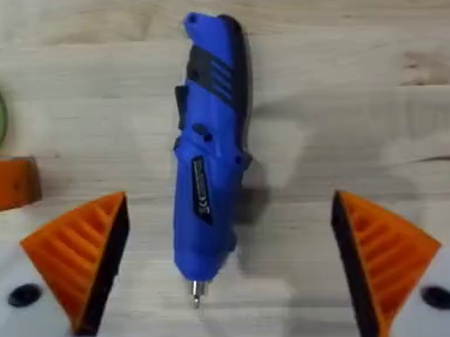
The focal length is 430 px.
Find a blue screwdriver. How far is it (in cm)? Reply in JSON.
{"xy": [213, 157], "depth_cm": 31.7}
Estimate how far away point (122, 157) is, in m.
0.364
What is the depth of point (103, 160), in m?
0.366
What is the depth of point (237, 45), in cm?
32.1
